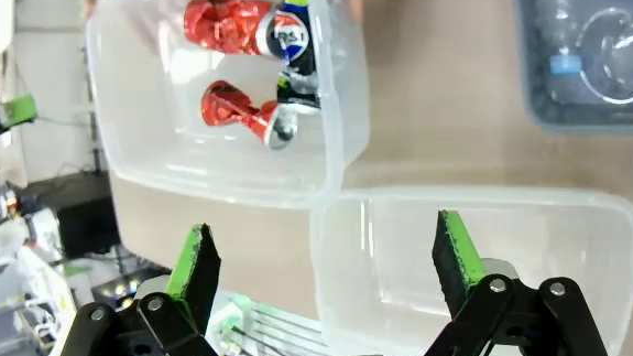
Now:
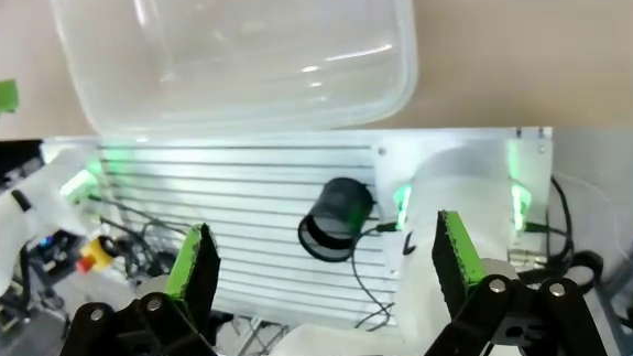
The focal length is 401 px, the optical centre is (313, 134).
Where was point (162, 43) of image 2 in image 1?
[389, 270]
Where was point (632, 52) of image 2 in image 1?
out of view
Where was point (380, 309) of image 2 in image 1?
out of view
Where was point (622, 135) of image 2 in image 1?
out of view
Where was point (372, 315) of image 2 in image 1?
out of view
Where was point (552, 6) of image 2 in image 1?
out of view
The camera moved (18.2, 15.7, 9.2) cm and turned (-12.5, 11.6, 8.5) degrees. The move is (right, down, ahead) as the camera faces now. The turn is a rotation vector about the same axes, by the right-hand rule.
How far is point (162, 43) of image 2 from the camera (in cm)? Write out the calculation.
Same point in image 1: (389, 270)
Lens distortion: too large to triangulate
Estimated depth ≈ 42.5 cm
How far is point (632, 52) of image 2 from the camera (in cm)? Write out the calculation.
Same point in image 1: out of view, so can't triangulate
Estimated depth ≈ 26.2 cm
